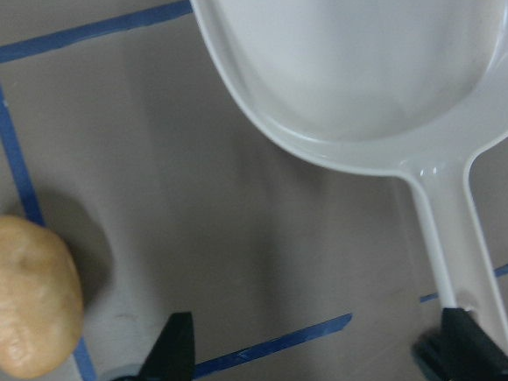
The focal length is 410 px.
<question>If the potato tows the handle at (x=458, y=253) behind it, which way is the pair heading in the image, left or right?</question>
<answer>left</answer>
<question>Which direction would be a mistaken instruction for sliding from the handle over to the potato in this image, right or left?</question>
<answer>right</answer>
